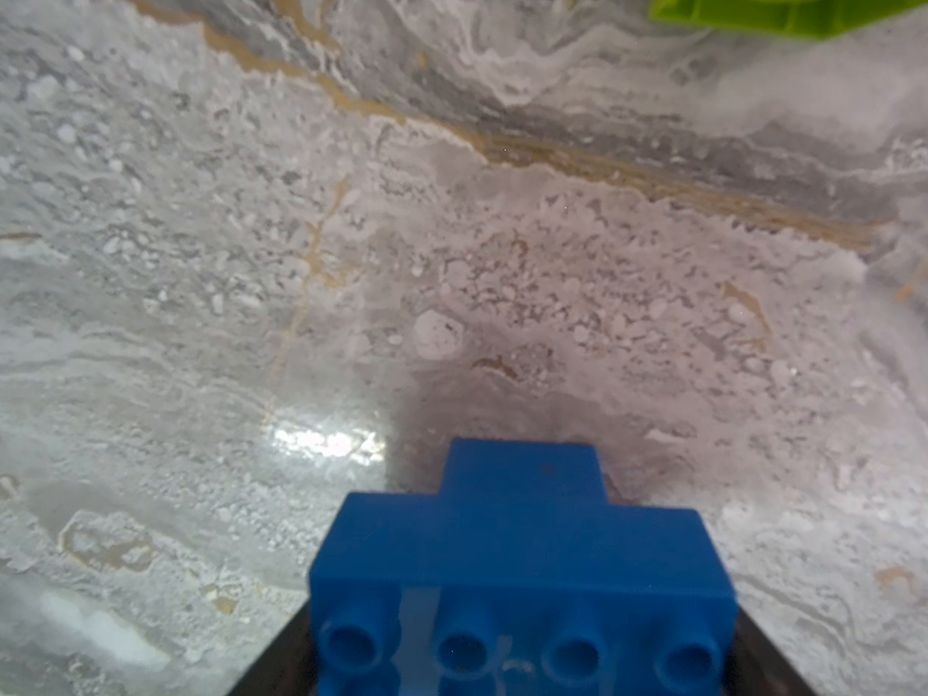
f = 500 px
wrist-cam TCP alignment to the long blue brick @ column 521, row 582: Right: 1 mm and up: 23 mm
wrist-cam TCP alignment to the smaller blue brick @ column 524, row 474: Right: 2 mm and up: 18 mm
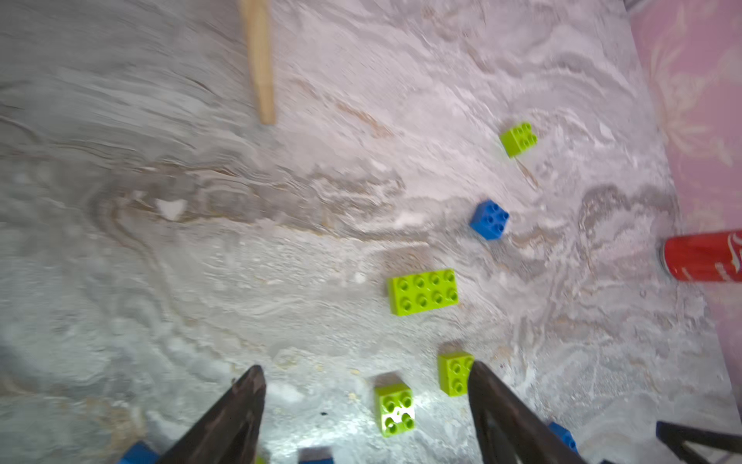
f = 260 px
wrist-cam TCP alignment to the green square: Right: 23 mm and down: 152 mm
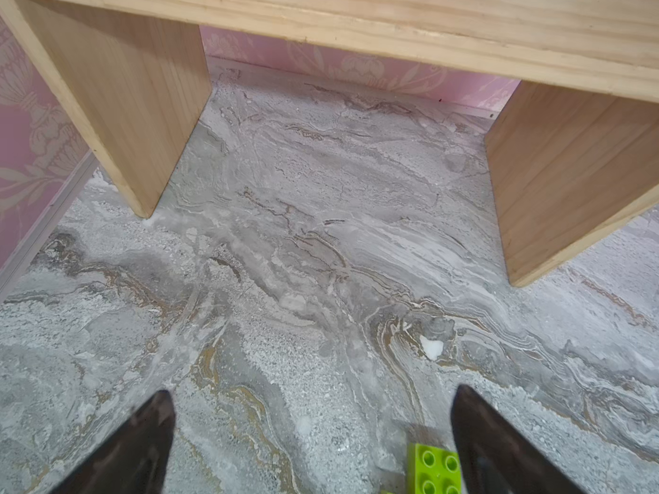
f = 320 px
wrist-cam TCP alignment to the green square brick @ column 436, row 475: Right: 85 mm and down: 161 mm
